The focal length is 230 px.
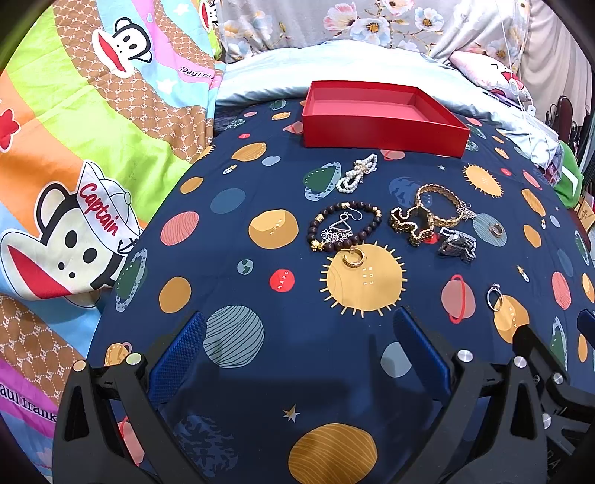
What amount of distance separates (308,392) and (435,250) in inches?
6.15

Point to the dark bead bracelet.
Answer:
(344, 231)

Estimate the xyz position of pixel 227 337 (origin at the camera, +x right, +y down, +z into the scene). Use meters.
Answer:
(-0.051, 0.069, 0.149)

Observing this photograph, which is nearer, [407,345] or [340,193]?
[407,345]

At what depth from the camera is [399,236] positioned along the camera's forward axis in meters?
0.193

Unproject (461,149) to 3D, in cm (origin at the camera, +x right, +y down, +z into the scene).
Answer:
(24.0, -13.5, 25.2)

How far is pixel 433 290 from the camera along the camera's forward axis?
157 millimetres

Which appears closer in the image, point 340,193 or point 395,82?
point 340,193

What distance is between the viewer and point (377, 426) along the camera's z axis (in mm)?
102

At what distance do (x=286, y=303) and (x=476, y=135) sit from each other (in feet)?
1.586

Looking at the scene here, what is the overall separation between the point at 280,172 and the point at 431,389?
259mm

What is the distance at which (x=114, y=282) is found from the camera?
21.4cm

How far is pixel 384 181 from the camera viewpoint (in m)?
0.241

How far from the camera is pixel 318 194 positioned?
23.7 cm

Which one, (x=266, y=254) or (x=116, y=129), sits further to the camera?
(x=116, y=129)

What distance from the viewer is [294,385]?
127 millimetres

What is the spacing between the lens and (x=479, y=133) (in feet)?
1.094

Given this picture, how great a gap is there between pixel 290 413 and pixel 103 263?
0.912ft
